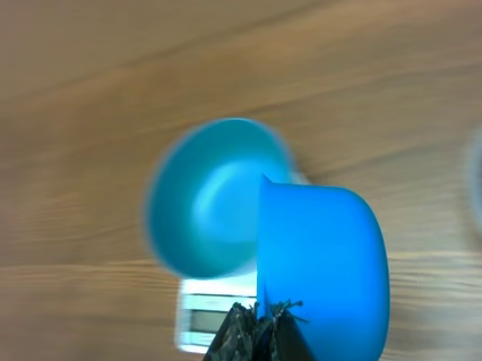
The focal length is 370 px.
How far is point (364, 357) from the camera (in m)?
0.096
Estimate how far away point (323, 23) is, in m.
0.525
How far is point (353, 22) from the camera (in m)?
0.502
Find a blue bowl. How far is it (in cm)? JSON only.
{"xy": [200, 216], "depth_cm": 43.0}
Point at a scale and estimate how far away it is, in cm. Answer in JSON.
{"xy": [208, 297], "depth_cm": 41.2}
